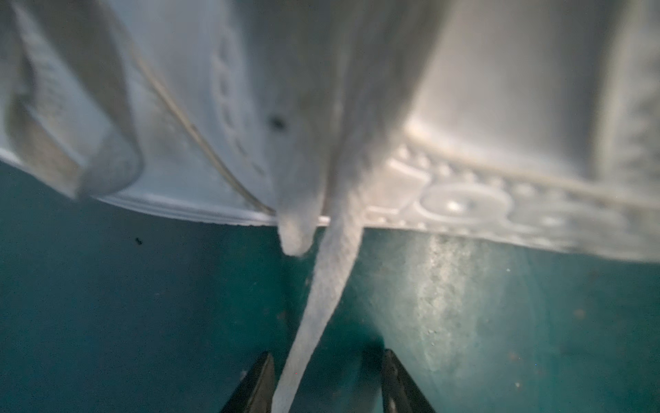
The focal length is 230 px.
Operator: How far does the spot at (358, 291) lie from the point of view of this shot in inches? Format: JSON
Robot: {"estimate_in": 3.7}
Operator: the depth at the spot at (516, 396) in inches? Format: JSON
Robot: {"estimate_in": 3.8}
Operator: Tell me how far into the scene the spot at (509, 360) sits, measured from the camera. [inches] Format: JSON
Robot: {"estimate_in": 3.8}
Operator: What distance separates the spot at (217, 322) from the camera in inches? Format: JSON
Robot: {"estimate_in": 3.8}
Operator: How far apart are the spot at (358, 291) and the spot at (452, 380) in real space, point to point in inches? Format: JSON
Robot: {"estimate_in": 2.1}
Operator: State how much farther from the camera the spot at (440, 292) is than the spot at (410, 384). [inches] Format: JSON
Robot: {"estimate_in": 0.8}
